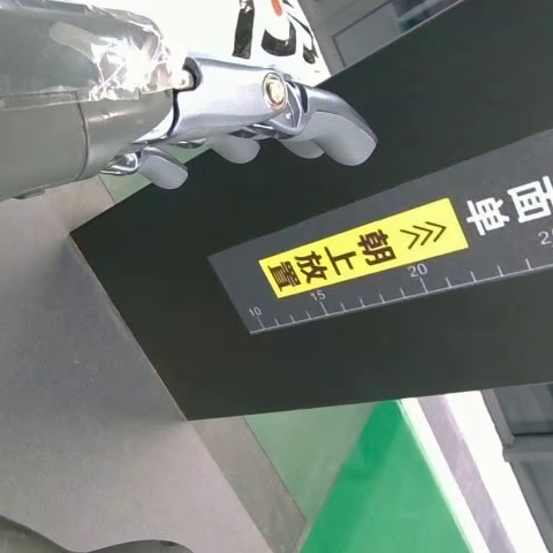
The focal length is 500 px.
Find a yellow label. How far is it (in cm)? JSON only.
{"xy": [418, 235], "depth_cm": 17.4}
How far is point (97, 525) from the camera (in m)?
0.24
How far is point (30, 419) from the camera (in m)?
0.23
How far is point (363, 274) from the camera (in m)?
0.19
